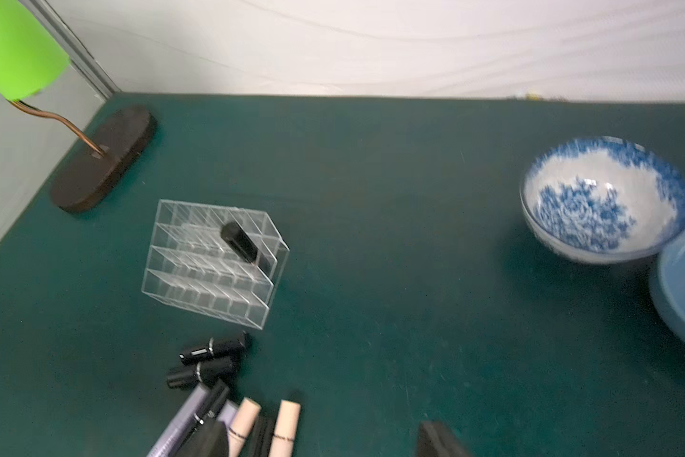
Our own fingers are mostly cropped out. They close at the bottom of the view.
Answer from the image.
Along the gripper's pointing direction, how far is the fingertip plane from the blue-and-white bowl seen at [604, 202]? 9.2 inches
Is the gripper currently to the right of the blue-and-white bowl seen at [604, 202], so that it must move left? nope
